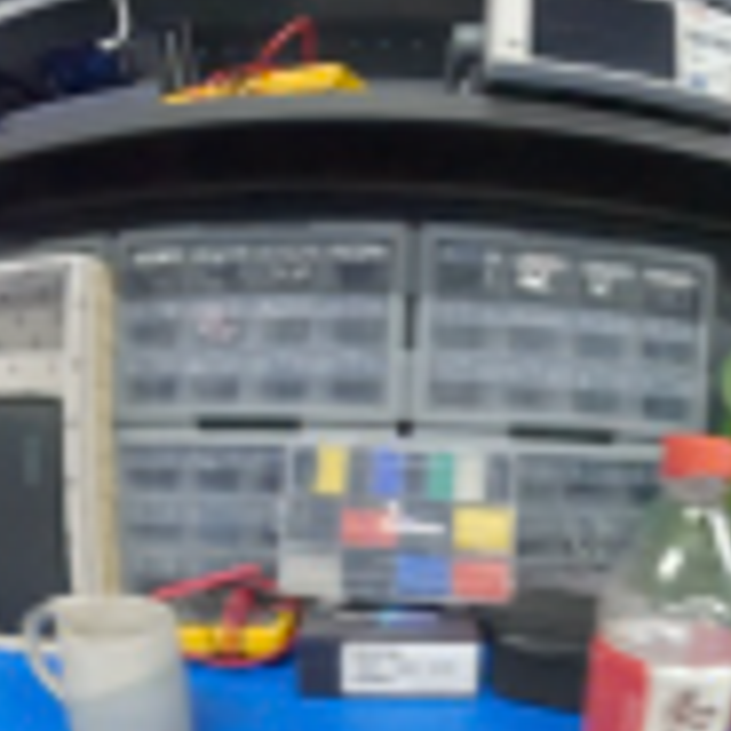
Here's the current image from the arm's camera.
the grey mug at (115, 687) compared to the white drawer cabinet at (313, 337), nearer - The grey mug
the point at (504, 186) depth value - 26.6 inches
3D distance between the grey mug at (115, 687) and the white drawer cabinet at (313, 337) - 14.0 inches
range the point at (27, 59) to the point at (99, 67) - 3.9 inches
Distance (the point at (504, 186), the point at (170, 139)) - 12.9 inches
